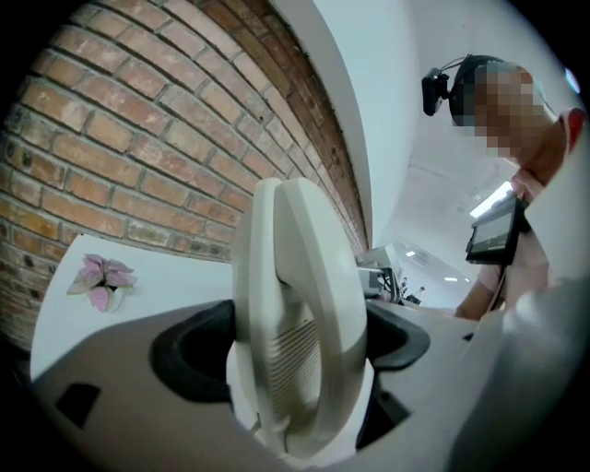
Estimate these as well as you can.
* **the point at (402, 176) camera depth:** 1604 millimeters.
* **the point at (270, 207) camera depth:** 77 millimeters.
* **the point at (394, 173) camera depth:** 1094 millimeters.
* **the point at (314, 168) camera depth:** 541 millimeters.
